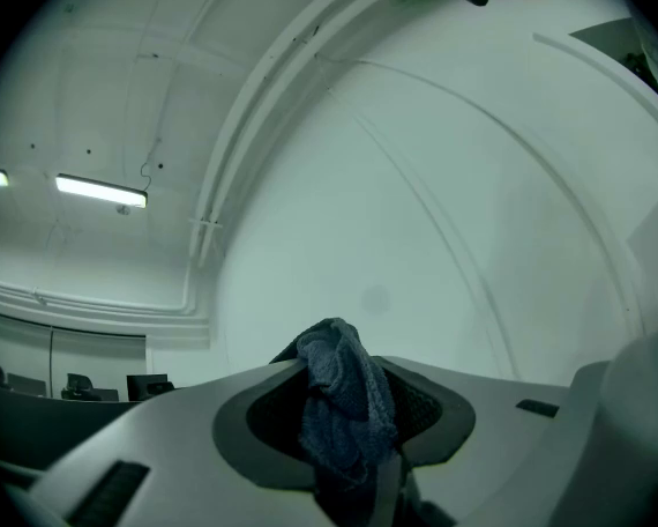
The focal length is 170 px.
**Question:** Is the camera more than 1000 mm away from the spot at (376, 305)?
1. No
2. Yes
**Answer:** 1

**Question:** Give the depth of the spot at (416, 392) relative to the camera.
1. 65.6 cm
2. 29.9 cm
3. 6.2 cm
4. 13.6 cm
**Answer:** 3

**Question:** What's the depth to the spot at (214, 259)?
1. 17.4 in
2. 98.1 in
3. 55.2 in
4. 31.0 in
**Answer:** 2

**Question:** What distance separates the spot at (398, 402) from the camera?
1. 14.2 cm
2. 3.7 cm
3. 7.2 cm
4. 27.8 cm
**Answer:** 3

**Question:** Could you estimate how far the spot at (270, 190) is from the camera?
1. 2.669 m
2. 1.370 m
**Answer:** 2

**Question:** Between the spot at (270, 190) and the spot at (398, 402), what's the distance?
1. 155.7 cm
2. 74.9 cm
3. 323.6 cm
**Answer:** 1

